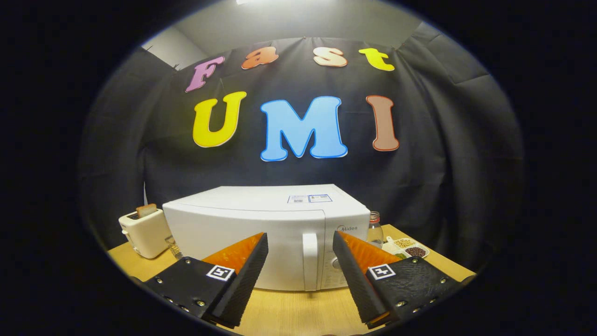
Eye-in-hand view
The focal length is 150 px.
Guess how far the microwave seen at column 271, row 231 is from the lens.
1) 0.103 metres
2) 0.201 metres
2
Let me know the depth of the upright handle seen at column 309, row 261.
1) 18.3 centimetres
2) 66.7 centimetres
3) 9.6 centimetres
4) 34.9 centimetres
1
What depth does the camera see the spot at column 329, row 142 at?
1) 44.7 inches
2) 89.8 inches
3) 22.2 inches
3
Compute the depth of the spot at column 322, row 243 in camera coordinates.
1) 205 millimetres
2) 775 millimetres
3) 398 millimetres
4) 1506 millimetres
1
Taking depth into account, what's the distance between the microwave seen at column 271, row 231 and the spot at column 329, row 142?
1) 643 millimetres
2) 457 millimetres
2
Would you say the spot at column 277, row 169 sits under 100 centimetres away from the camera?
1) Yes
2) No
1
